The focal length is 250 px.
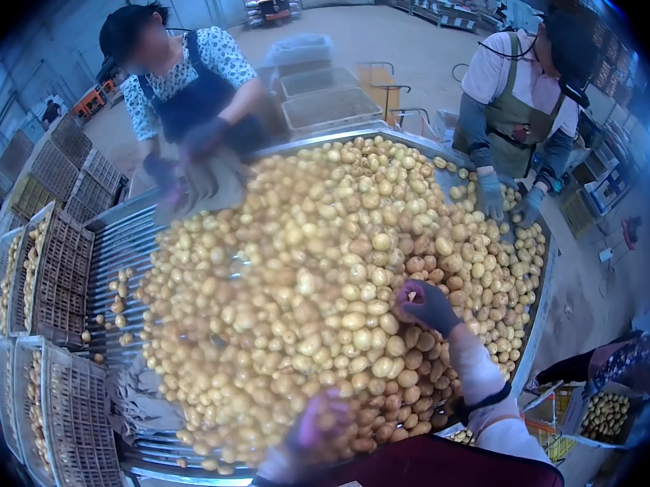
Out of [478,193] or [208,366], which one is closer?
[208,366]

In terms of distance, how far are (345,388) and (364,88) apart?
1.487 m

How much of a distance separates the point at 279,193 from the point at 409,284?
455 mm

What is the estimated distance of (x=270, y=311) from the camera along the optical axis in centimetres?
54.8

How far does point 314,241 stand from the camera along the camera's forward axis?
626mm

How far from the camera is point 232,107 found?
1.898 feet

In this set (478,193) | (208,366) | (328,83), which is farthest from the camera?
(328,83)

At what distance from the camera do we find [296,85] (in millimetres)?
1445

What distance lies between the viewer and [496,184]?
0.630 meters

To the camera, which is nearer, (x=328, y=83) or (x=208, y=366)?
(x=208, y=366)

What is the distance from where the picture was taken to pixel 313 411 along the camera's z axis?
1.284 ft

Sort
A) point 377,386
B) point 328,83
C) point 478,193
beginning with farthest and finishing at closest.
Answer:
1. point 328,83
2. point 478,193
3. point 377,386

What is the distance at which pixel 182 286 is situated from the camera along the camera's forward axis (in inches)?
25.04

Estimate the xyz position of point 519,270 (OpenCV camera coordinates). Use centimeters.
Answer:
(57.5, 7.6, 57.0)

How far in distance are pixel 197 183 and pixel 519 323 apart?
0.981 m

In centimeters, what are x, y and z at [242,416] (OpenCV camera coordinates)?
(-18.5, 39.1, 44.1)

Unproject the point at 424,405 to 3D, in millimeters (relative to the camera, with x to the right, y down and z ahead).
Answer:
(230, 369, 449)

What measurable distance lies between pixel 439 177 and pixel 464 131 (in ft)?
0.618

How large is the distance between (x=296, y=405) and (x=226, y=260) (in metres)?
0.419

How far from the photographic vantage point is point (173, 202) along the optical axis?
663 millimetres

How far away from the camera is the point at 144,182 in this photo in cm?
158.4

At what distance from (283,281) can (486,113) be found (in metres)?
0.794
